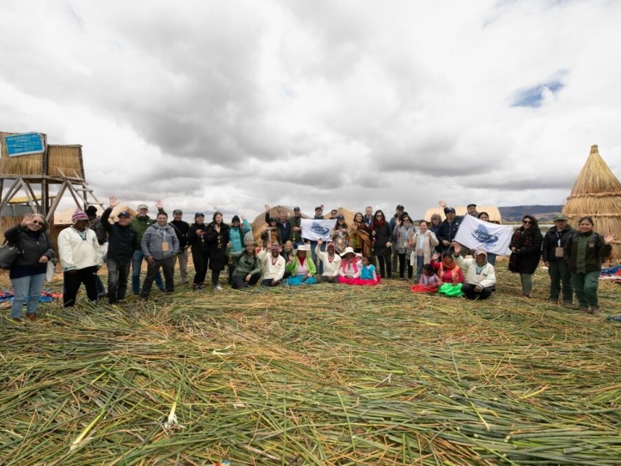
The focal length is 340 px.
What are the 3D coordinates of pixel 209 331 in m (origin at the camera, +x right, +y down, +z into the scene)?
(-1.34, 1.31, 4.45)

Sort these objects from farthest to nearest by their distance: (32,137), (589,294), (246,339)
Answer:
(32,137)
(589,294)
(246,339)

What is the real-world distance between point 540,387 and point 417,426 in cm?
152

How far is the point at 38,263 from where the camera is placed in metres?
4.89

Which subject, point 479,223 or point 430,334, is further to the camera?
point 479,223

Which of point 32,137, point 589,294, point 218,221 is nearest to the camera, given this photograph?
point 589,294

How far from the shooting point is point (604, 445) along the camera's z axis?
2.37m

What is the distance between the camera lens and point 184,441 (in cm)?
236

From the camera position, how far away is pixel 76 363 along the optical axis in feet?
11.1

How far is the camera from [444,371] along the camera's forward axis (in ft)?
11.2

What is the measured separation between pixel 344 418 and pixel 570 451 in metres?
1.52

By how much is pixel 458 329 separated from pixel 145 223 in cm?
630

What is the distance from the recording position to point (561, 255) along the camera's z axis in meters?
6.54

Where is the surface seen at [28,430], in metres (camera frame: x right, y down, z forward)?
(-2.16, 1.51, 2.57)

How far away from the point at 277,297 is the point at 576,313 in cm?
526

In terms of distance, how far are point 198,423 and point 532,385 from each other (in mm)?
3021

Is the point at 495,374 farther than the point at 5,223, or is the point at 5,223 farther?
the point at 5,223

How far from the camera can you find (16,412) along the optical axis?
2.80 meters

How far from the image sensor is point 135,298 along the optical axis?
21.6 feet

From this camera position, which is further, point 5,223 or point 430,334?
point 5,223

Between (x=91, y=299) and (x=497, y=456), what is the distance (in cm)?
633

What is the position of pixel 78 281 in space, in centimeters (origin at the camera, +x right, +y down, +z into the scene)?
(-387, 81, 560)

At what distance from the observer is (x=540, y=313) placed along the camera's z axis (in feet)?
17.8
